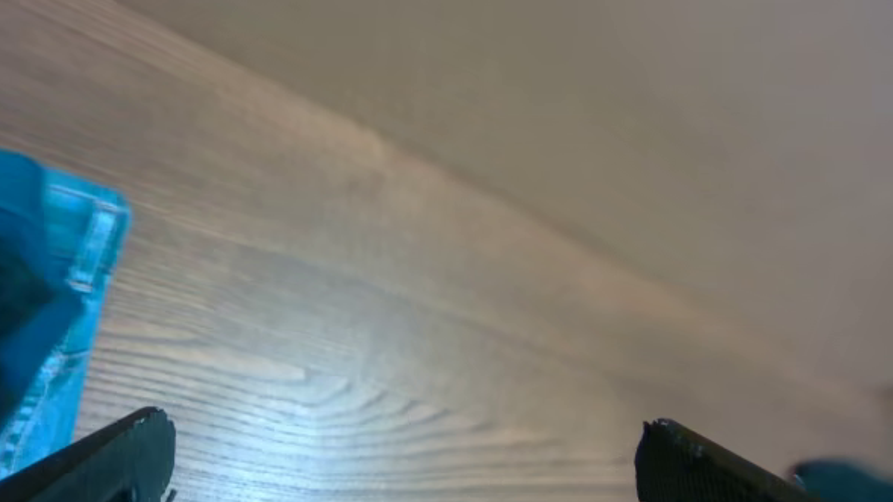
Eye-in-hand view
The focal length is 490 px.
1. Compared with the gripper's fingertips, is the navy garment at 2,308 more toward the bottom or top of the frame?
top
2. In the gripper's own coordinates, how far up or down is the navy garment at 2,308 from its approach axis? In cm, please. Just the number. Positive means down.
4.6
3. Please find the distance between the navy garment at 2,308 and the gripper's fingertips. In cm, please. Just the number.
22.8
